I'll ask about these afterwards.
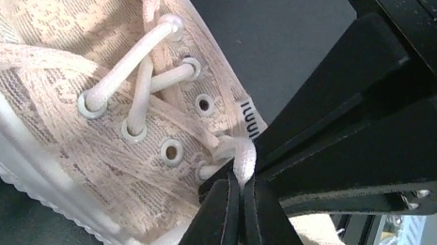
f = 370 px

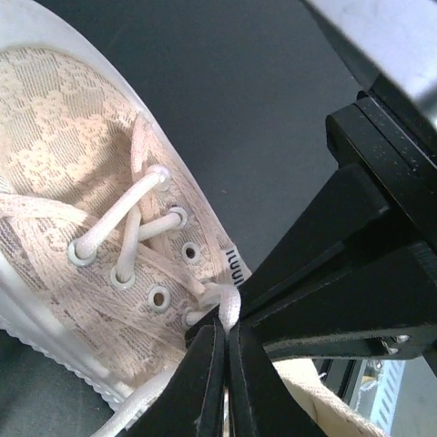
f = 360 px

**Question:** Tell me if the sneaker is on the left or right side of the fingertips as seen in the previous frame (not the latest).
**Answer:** left

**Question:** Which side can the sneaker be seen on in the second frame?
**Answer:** left

